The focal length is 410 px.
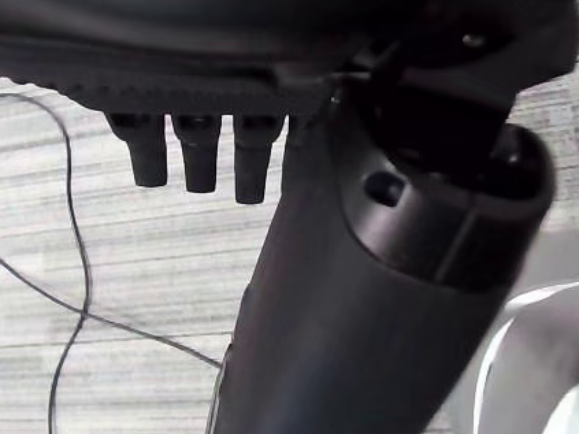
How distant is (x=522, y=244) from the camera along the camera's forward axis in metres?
0.081

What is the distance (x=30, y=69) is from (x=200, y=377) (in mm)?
608

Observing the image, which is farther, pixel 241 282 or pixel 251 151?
pixel 241 282

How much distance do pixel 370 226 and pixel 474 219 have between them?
1.7 centimetres

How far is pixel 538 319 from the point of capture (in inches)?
7.60

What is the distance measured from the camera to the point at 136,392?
0.620 m

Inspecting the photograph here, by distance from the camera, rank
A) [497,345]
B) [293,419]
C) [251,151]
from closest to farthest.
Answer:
[293,419], [251,151], [497,345]

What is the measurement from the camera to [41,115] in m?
0.655

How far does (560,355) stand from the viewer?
6.46 inches

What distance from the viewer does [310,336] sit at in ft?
0.314

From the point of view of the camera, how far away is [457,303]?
0.268 ft

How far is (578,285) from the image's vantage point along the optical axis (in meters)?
0.212

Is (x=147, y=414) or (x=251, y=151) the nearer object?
(x=251, y=151)

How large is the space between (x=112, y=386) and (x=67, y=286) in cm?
17.3

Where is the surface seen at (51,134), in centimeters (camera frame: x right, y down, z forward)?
(-40.4, -13.9, 65.2)

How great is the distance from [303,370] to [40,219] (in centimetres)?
69.0

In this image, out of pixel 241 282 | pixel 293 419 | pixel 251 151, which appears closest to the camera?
pixel 293 419

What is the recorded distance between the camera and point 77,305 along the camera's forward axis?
0.636 m

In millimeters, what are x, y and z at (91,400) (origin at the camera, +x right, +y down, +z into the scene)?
(-312, 288, 628)

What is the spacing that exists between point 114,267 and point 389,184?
0.644 meters

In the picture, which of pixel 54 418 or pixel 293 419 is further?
pixel 54 418

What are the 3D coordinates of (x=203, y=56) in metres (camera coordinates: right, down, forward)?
(-0.013, -0.024, 0.058)
